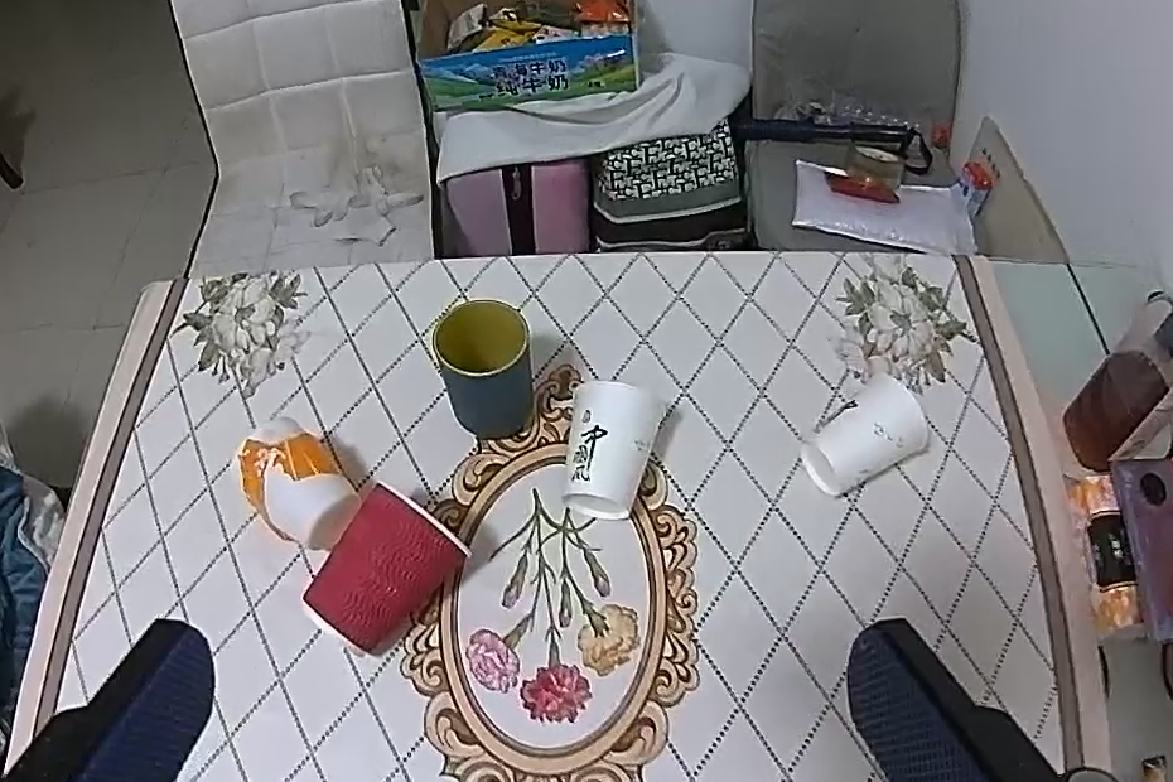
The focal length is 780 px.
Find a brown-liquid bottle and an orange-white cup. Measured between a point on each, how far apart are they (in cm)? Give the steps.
Brown-liquid bottle: at (1135, 376), depth ≈ 46.4 cm
Orange-white cup: at (294, 484), depth ≈ 53.3 cm
Offset across the image ≈ 64.0 cm
Depth offset = 53.3 - 46.4 = 6.9 cm
Total distance = sqrt(offset across the image^2 + depth offset^2) = sqrt(64.0^2 + 6.9^2) = 64.4 cm
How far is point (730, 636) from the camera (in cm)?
50.5
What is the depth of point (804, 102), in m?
1.167
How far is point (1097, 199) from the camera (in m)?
0.757
